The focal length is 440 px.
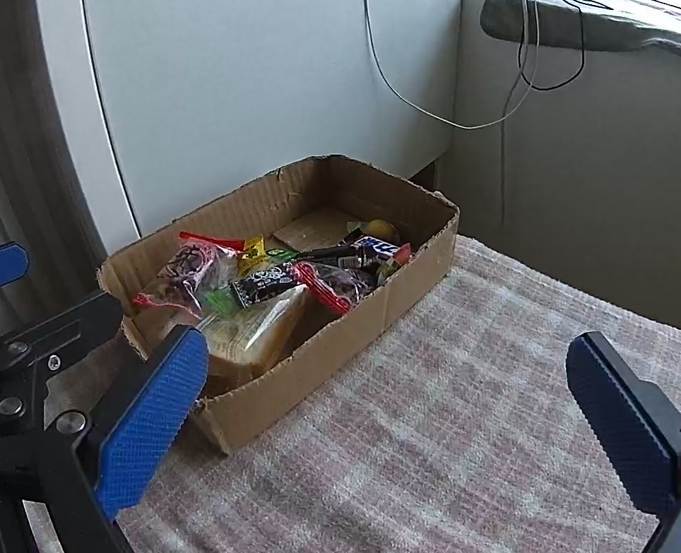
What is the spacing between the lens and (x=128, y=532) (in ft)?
0.700

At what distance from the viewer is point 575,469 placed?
9.24 inches

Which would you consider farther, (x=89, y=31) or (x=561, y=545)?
(x=89, y=31)

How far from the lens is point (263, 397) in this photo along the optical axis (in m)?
0.245

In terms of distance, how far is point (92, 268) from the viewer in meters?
0.479

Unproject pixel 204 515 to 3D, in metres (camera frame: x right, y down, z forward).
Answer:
(-0.084, 0.148, 0.227)

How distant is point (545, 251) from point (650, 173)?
0.884 feet

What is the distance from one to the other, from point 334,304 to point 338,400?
6.8cm

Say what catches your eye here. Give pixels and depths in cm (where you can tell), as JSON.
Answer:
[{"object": "dark bar", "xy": [326, 254]}, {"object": "white panel", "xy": [269, 31], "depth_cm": 38.6}]

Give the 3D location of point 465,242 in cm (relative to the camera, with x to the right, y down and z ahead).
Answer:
(12.1, -3.2, 40.9)

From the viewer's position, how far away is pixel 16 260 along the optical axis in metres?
0.174

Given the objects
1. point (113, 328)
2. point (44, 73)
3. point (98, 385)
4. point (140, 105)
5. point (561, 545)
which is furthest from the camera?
point (140, 105)

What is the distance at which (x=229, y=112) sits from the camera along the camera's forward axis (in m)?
0.402

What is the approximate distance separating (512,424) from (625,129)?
21.57 inches

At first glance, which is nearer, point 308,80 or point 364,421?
point 364,421

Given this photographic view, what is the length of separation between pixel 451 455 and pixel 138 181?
1.097 ft

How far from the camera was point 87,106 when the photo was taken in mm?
279

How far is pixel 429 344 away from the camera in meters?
0.324
